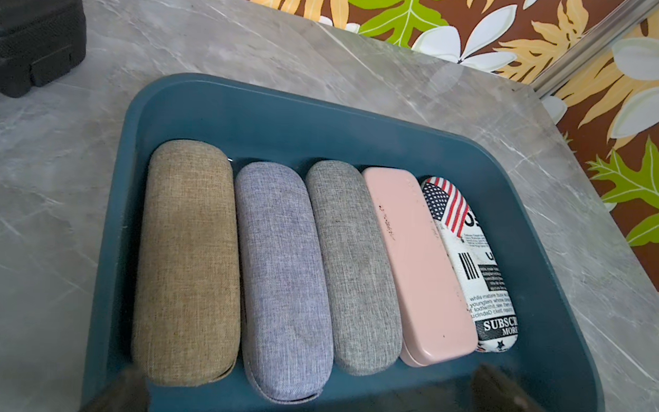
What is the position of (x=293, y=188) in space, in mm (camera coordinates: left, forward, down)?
(30, 280, -14)

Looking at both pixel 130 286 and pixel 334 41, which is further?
pixel 334 41

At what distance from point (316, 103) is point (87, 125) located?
0.179m

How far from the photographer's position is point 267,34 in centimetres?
41.3

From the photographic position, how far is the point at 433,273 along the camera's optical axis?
31.4cm

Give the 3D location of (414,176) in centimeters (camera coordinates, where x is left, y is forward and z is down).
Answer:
(-8.9, 38.4, -3.0)

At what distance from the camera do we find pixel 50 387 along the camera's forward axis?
18.9cm

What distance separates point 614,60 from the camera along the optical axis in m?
0.671

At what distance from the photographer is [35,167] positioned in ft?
0.754

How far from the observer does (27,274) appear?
0.668 ft

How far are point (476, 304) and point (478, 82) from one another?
429 mm

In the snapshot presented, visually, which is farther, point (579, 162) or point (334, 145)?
point (579, 162)

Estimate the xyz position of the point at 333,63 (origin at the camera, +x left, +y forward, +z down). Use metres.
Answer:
(-0.003, 0.449, -0.173)

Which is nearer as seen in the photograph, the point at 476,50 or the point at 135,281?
the point at 135,281

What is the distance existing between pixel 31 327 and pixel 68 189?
8.6 cm

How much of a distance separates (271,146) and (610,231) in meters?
0.573

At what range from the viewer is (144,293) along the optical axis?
198 mm

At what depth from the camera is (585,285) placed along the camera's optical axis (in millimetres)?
483

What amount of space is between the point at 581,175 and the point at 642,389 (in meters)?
0.321

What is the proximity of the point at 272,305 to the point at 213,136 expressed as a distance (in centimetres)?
13.7

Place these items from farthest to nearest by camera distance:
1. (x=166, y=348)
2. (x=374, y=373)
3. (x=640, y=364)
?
(x=640, y=364) > (x=374, y=373) > (x=166, y=348)

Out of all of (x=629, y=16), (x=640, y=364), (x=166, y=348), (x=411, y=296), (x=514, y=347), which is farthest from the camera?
(x=629, y=16)

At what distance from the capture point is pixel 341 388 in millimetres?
264
